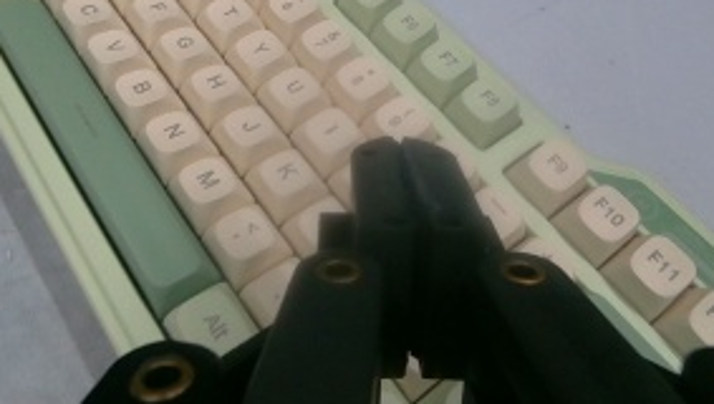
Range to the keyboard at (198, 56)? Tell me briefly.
Relative to the camera, the keyboard at (198, 56) sits at a depth of 16.7 centimeters.
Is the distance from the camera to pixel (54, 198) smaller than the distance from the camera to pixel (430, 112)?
yes
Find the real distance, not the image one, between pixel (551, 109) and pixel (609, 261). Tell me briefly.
The real-world distance between pixel (551, 109) and pixel (609, 261) is approximately 9.0 centimeters.
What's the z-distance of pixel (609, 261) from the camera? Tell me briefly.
The camera is separated from pixel (609, 261) by 15.3 centimeters.
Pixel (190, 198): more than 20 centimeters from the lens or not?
no
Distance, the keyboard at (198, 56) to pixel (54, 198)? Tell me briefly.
From the keyboard at (198, 56) to pixel (54, 198) it is 5.8 centimeters.
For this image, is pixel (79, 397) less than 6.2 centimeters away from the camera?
no
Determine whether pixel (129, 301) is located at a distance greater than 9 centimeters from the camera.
yes
